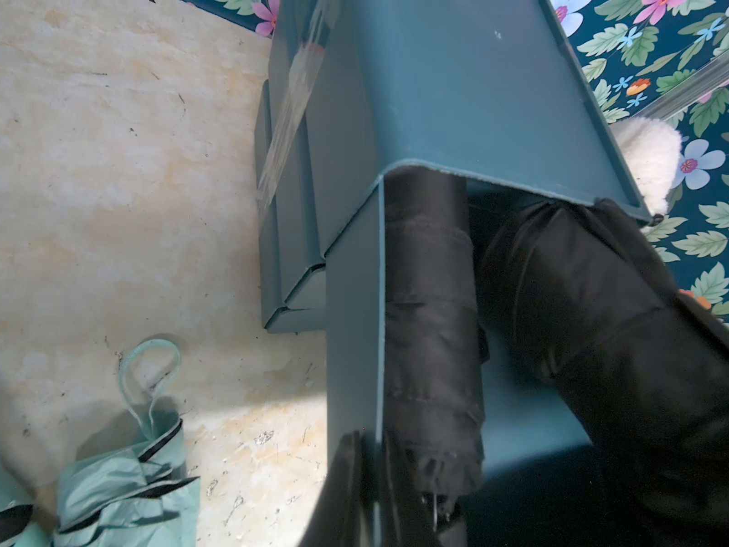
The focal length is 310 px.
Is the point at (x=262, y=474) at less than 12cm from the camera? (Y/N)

N

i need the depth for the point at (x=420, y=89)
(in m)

0.109m

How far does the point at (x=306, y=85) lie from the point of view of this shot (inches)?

6.6in

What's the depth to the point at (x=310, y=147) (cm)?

15.7cm

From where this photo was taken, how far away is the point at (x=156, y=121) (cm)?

29.7cm

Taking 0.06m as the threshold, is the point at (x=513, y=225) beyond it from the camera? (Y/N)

Y

